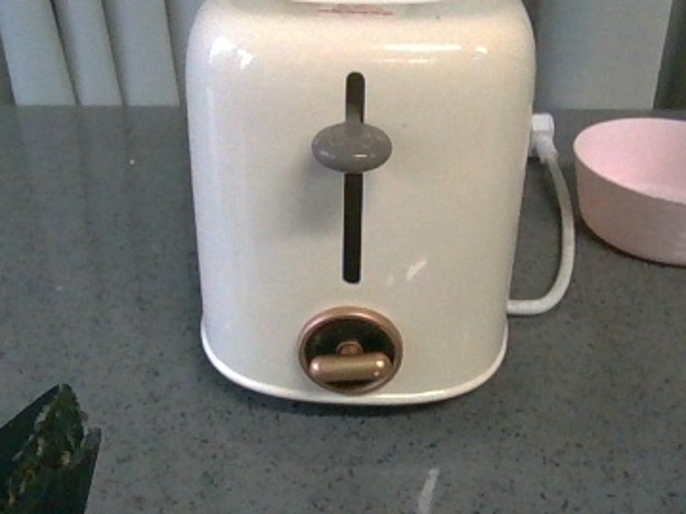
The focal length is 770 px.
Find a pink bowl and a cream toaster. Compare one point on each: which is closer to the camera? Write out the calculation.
Pink bowl: at (664, 220), depth: about 39.2 cm
Cream toaster: at (362, 117), depth: about 24.4 cm
Comparison: 24.4 < 39.2
Closer: cream toaster
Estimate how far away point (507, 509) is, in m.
0.27
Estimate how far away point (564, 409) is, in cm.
31.7
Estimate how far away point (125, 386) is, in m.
0.33
